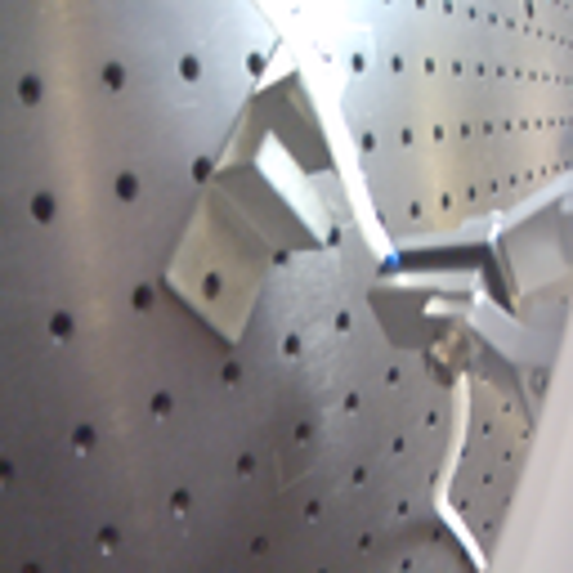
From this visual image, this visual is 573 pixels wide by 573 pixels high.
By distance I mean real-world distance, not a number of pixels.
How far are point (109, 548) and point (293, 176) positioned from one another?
0.097 m

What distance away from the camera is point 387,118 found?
0.618 ft

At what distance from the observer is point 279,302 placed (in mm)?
158

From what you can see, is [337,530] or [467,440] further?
[467,440]

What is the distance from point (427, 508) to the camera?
0.213 meters

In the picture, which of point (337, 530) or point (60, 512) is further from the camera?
point (337, 530)

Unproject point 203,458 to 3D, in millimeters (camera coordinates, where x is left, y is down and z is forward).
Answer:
(27, 40, 142)

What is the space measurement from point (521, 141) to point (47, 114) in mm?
264

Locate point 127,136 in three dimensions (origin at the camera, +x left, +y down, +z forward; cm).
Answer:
(4.6, -3.3, 12.5)

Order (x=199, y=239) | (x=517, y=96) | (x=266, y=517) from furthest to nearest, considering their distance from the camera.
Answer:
(x=517, y=96), (x=266, y=517), (x=199, y=239)

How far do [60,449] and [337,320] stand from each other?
0.109m

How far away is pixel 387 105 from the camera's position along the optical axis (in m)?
0.188

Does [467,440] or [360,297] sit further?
[467,440]

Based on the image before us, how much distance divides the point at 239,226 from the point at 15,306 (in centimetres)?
6.9

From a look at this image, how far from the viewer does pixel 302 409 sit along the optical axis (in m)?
0.165

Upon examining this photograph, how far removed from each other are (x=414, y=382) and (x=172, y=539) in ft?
0.382

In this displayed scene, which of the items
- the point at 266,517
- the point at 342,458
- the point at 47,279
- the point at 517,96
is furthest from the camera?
the point at 517,96

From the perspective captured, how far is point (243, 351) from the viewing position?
15.0 cm

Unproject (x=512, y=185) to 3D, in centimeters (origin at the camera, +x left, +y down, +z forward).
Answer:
(-13.3, -4.7, 25.9)

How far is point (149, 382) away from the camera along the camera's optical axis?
13.1 cm

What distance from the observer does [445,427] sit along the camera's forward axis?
8.64 inches

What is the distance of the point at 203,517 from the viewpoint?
0.142 metres

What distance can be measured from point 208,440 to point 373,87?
0.398ft
